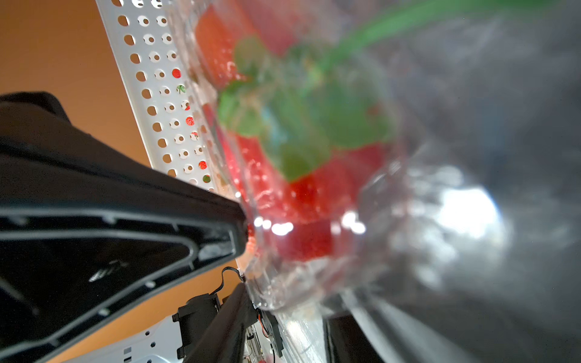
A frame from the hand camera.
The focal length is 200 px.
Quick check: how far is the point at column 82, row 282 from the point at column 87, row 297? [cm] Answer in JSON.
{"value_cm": 0.6}
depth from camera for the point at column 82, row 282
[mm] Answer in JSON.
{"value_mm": 74}
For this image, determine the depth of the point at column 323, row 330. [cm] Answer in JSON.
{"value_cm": 9.2}
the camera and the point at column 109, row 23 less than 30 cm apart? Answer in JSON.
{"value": true}
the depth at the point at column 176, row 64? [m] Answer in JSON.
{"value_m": 0.199}
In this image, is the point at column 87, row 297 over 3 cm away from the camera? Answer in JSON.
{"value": true}
